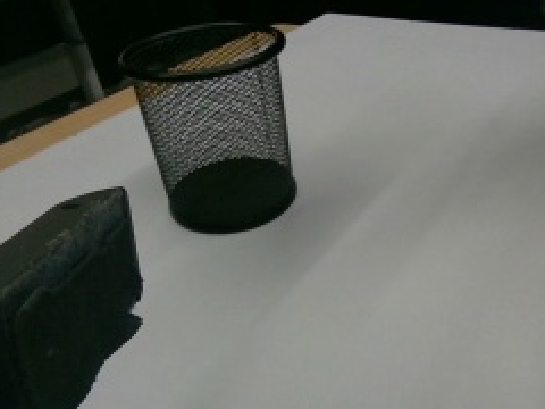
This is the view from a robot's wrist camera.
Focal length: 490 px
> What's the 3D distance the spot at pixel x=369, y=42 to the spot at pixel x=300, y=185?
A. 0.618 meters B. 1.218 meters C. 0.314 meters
C. 0.314 meters
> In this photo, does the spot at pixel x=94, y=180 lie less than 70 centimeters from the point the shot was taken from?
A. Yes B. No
A. Yes
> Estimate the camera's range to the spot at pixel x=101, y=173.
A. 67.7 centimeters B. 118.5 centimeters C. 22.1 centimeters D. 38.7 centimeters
D. 38.7 centimeters
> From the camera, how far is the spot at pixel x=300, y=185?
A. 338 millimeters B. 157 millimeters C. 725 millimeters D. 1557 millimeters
A. 338 millimeters
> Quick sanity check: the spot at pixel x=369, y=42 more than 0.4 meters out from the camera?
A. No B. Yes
B. Yes
